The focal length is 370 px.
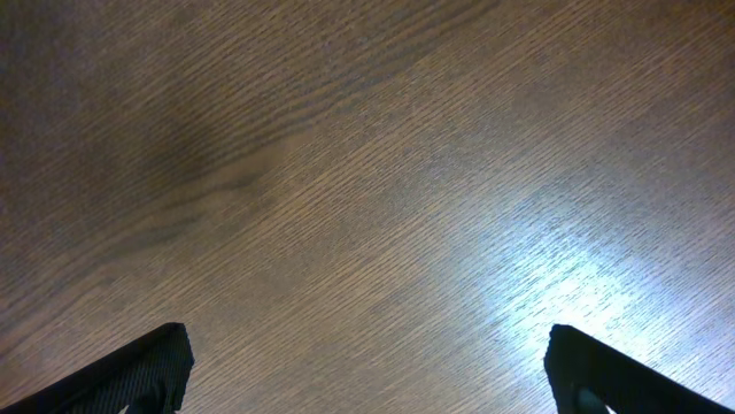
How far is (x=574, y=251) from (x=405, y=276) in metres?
0.102

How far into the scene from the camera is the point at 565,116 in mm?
212

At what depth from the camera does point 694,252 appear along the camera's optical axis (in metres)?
0.224

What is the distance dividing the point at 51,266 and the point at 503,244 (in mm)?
253

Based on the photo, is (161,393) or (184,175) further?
(184,175)

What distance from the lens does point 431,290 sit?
215 millimetres

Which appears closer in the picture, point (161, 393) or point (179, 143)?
point (161, 393)

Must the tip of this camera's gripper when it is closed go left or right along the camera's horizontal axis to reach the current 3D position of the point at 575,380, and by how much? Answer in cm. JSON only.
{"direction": "right", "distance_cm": 4.7}

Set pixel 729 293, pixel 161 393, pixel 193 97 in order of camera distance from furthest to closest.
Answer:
pixel 729 293, pixel 193 97, pixel 161 393

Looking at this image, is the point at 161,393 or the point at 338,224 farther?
the point at 338,224

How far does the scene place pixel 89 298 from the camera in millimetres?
204

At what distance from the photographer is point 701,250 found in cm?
22.4

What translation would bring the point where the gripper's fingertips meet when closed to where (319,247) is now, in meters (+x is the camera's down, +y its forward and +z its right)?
(-0.011, 0.115, -0.025)

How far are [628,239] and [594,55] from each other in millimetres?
109

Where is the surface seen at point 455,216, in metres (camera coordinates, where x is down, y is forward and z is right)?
(0.006, 0.213, 0.052)

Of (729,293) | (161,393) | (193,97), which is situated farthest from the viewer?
(729,293)

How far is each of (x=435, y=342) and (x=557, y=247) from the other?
0.090m

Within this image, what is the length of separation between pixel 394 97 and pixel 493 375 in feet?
0.568

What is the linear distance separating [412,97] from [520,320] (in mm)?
145

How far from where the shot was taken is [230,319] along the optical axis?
21.0 cm

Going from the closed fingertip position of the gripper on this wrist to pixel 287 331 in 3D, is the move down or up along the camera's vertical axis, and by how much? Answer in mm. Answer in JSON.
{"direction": "down", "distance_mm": 37}

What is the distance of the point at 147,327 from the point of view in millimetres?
207

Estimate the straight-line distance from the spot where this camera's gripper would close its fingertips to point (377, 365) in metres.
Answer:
0.135

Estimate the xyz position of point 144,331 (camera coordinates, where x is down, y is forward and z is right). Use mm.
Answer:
(71, 207, -123)

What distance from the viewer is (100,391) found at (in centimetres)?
6.5

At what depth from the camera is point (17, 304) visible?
0.202 m

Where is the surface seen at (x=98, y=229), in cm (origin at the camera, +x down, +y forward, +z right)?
(1.3, 20.2, -14.5)
